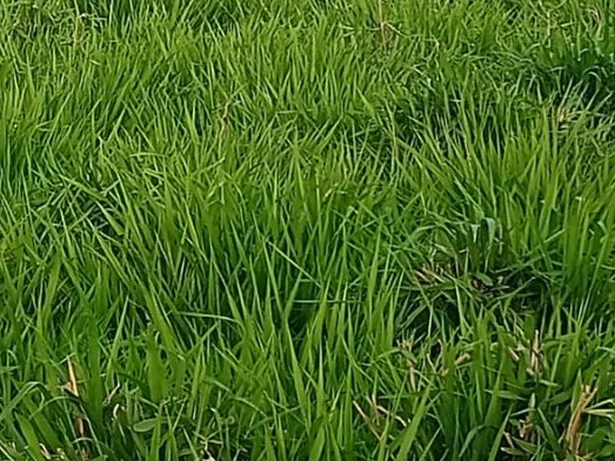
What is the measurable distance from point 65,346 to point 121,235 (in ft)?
1.50

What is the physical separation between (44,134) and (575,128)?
126 cm

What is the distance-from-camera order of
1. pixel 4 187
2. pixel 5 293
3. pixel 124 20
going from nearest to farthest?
1. pixel 5 293
2. pixel 4 187
3. pixel 124 20

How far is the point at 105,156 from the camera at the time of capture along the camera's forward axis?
2134 mm

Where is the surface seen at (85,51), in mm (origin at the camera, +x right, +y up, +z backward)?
(-663, 539, -2914)

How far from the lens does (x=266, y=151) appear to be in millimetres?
2261

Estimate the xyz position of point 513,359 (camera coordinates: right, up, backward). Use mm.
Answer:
(269, -173, -1392)

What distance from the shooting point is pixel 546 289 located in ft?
5.83

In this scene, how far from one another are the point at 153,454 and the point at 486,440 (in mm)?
438

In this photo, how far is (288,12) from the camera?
3.70 m

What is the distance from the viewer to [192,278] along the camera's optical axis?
1.70 m

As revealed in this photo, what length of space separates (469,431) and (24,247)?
2.74 ft

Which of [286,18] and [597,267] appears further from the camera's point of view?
[286,18]

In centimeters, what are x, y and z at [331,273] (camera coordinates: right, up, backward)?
(4, -7, -173)

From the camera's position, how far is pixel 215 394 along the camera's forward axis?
4.54 ft

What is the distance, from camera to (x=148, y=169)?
2055 mm

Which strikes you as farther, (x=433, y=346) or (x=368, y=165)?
(x=368, y=165)

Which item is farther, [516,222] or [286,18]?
[286,18]

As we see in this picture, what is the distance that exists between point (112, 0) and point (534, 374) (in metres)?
2.81

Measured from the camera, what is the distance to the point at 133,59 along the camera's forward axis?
2.87 m

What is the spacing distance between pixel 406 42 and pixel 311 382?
2.12 metres

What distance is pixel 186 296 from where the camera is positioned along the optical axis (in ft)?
5.49

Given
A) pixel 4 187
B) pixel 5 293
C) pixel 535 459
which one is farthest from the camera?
pixel 4 187
